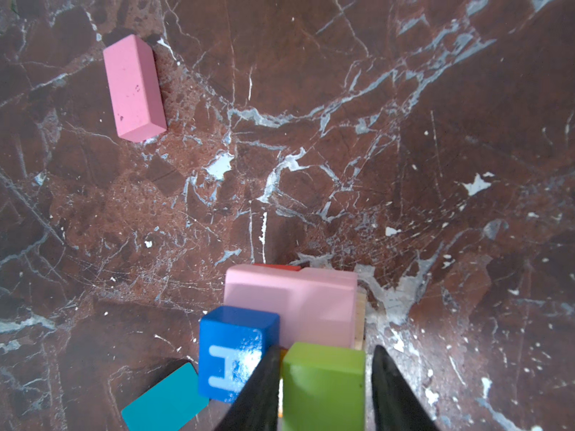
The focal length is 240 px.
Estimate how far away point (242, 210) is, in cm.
16.2
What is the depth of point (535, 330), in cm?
12.4
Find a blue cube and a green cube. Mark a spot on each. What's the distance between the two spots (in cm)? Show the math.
Blue cube: pixel (239, 333), depth ≈ 9.4 cm
Green cube: pixel (323, 373), depth ≈ 8.6 cm
Difference in the image plane ≈ 3.4 cm
Depth difference = 9.4 − 8.6 = 0.8 cm
Distance = √(difference in the image plane² + depth difference²) = √(3.4² + 0.8²) = 3.5 cm
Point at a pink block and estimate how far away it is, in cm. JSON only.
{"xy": [129, 59], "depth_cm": 16.6}
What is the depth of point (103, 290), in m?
0.188
